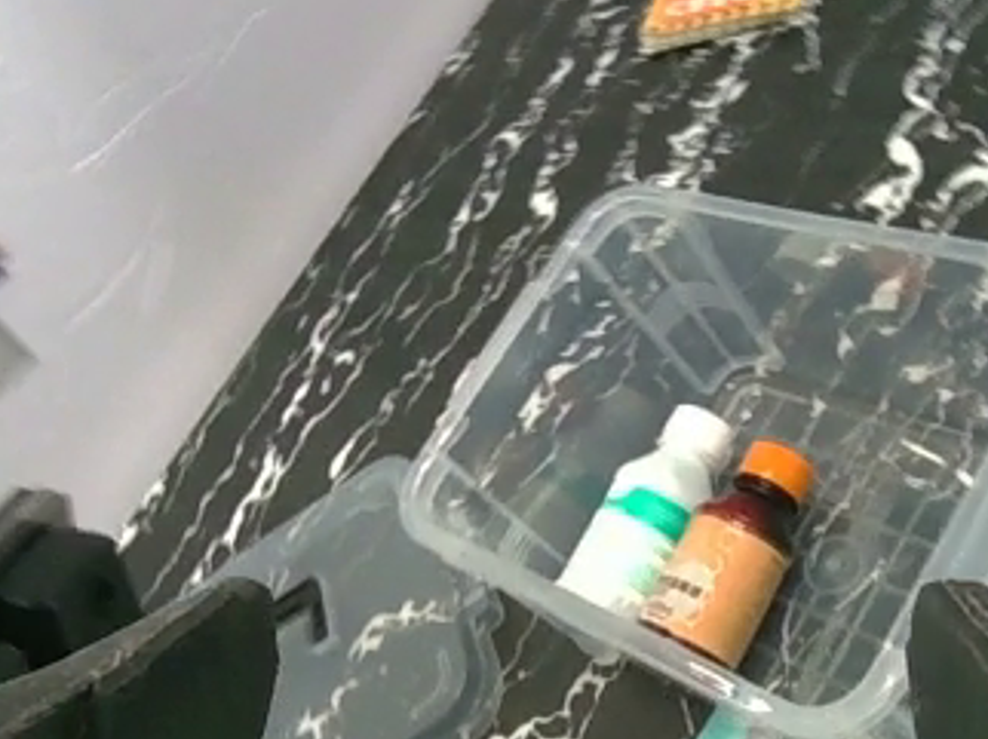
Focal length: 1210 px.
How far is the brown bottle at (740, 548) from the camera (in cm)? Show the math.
True span ≈ 3.9 cm
Edge pixels: (693, 524), (783, 570)
Apparent span = √((783 − 693)² + (570 − 524)²) = 101 px
Distance from the camera = focal length × true span / apparent span = 1210 × 3.9 / 101 = 46.7 cm
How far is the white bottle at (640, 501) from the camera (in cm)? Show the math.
True span ≈ 3.5 cm
Edge pixels: (610, 484), (681, 526)
Apparent span = √((681 − 610)² + (526 − 484)²) = 82 px
Distance from the camera = focal length × true span / apparent span = 1210 × 3.5 / 82 = 51.6 cm
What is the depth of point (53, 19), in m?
0.681
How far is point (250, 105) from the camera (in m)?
0.782
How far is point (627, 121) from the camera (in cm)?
70.7
